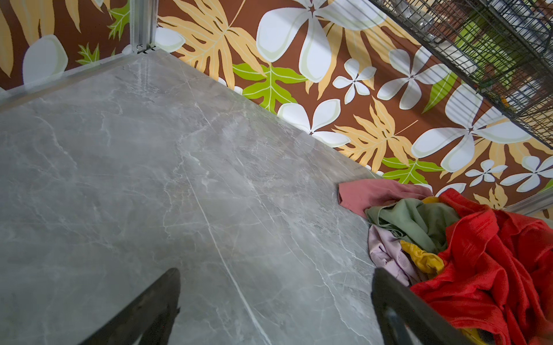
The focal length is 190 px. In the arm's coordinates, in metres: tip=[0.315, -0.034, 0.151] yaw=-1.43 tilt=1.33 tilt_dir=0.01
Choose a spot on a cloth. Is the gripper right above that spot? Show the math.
Cloth: pixel (373, 193)
Spot straight below the gripper: (201, 337)
Error right in the picture ~ 0.314 m
Error up in the picture ~ 0.258 m
Picture right, in the arm's axes = (cos(yaw), sin(yaw)) = (cos(-1.43), sin(-1.43)) = (0.140, -0.990)
Picture up, in the arm's axes = (-sin(yaw), cos(yaw)) = (0.990, 0.140)
Move = error right * picture right + error up * picture up = 0.314 * (0.140, -0.990) + 0.258 * (0.990, 0.140) = (0.299, -0.275) m
Target = tip + move = (0.315, -0.034) + (0.299, -0.275) = (0.614, -0.309) m
Length of the move = sqrt(0.299**2 + (-0.275)**2) = 0.406 m
Lined up (within 0.02 m)? 0.406 >= 0.02, so no
